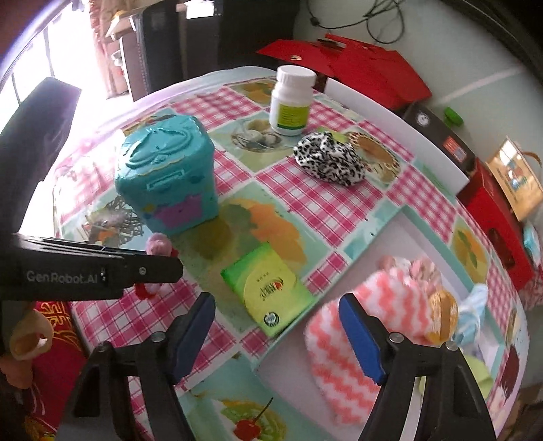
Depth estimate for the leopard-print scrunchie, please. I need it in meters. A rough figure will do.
0.22
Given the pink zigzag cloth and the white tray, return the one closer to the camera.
pink zigzag cloth
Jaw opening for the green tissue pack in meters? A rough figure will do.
0.06
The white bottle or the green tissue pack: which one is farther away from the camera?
white bottle
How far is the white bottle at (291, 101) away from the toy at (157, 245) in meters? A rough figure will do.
0.23
